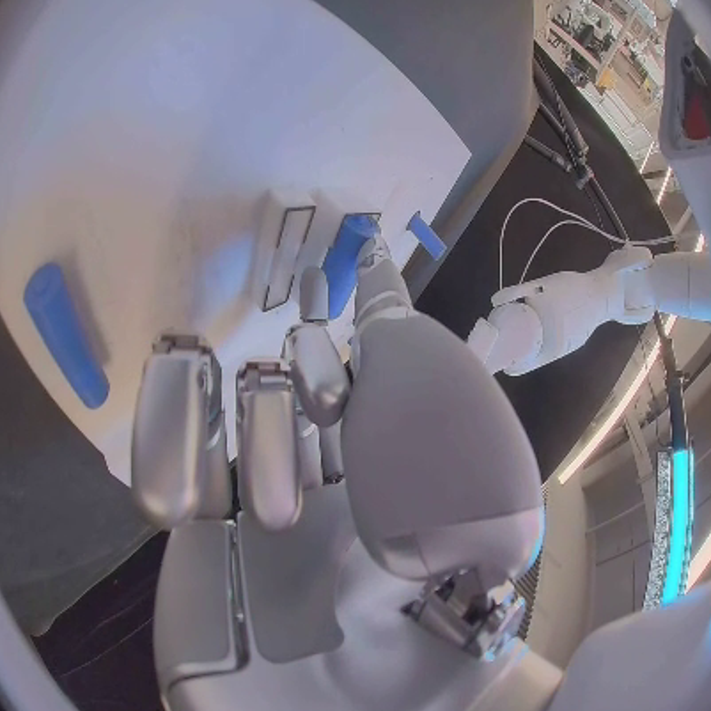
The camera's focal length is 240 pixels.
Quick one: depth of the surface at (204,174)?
6.4 centimeters
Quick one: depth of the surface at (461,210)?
41.4 centimeters
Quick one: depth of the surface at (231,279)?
10.9 centimeters
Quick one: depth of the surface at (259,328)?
16.1 centimeters
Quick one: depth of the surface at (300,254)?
12.1 centimeters
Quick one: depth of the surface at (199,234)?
7.8 centimeters
